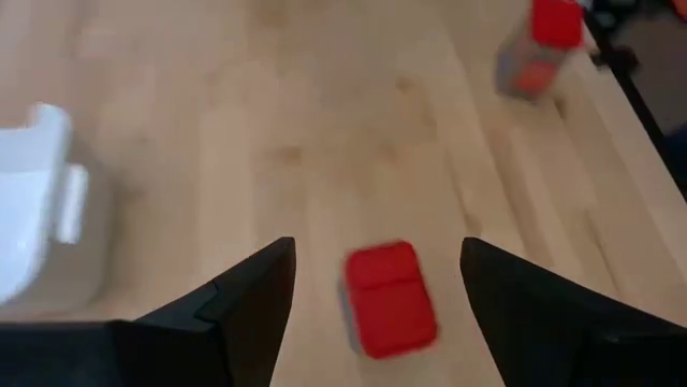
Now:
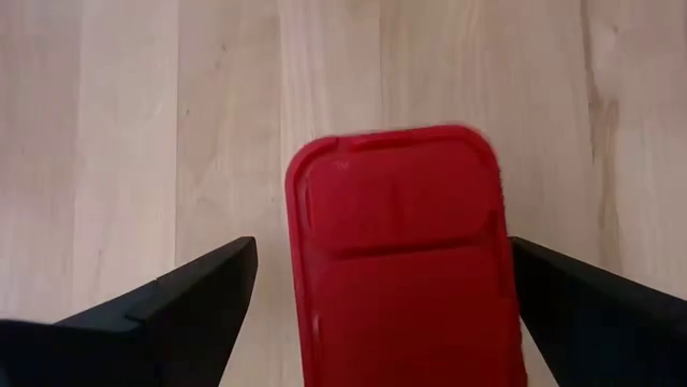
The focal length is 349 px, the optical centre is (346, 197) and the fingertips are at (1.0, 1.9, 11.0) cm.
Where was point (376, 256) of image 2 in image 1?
[379, 288]
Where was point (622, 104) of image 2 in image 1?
[479, 217]
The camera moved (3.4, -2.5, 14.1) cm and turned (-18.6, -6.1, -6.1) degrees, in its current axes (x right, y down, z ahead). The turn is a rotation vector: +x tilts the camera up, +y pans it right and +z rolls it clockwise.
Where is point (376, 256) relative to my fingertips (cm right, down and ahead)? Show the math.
Match in image 1: (379, 288)
Lens distortion: small
Corrected for the turn = (379, 288) rotated by (18.6, 6.1, 6.1) degrees = (412, 178)
Shift in y = 178 - 256 = -78 px
Pixels from centre = 178 - 197 = -19 px
Depth = (focal length * move down - pixels from centre * move ahead) / shift = (349 * (-2.5) - (-19) * 14.1) / (-78) = (-872.5 - (-267.9)) / (-78) = -604.6 / (-78) = 7.8 cm
Right of the camera = (x - centre x) * depth / focal length = (376 - 346) * 7.8 / 349 = 0.7 cm
Down from the camera = (y - centre y) * depth / focal length = (256 - 197) * 7.8 / 349 = 1.3 cm
Offset = (right, down, depth) - fingertips = (0.7, 1.3, 7.8) - (1.0, 1.9, 11.0) = (-0.3, -0.6, -3.2) cm
Between the fingers? maybe
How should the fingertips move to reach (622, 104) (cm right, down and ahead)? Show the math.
Match in image 1: (479, 217)
Lens distortion: small
Corrected for the turn = (479, 217) rotated by (18.6, 6.1, 6.1) degrees = (532, 117)
Shift in x = 532 - 622 = -90 px
Pixels from centre = 532 - 346 = 186 px
Depth = (focal length * move right - pixels from centre * move ahead) / shift = (349 * 3.4 - 186 * 14.1) / (-90) = (1186.6 - 2622.6) / (-90) = -1436 / (-90) = 16.0 cm
Right of the camera ≈ 12.9 cm
Down from the camera ≈ -4.3 cm
Offset = (right, down, depth) - fingertips = (12.9, -4.3, 16.0) - (1.0, 1.9, 11.0) = (11.9, -6.2, 5.0) cm
Between the fingers? no
